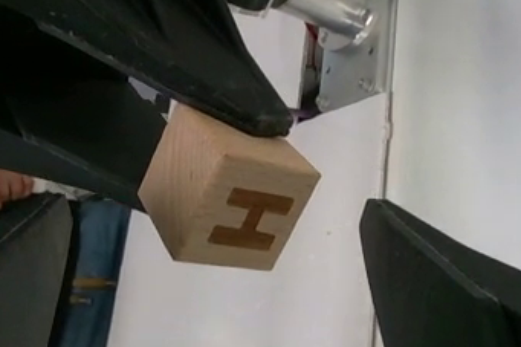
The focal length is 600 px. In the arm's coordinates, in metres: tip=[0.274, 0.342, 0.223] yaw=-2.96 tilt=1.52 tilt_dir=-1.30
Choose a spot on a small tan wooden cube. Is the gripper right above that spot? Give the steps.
Small tan wooden cube: pixel (226, 194)
Spot straight below the gripper: (210, 214)
Gap right in the picture ≈ 0.015 m
Gap up in the picture ≈ -0.003 m
Picture right, in the arm's axes = (cos(yaw), sin(yaw)) = (cos(-2.96), sin(-2.96)) = (-0.984, -0.181)
Picture up, in the arm's axes = (-sin(yaw), cos(yaw)) = (0.181, -0.984)
Move = gap right · picture right + gap up · picture up = 0.015 · (-0.984, -0.181) + (-0.003) · (0.181, -0.984) = (-0.015, 0.000) m
Target = tip + move = (0.274, 0.342) + (-0.015, 0.000) = (0.259, 0.342) m
Length of the move = √((-0.015)² + 0.000²) = 0.015 m
Lined up (within 0.02 m)? 0.015 < 0.02, so yes
